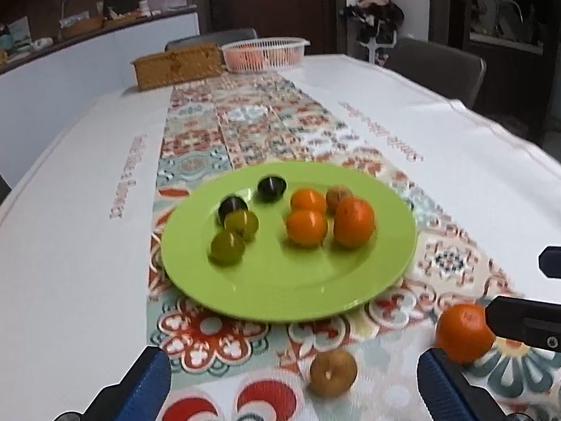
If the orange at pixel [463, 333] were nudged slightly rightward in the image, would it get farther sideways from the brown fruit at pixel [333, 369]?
Yes.

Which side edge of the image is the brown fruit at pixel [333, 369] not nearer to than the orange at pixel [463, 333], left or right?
Right.

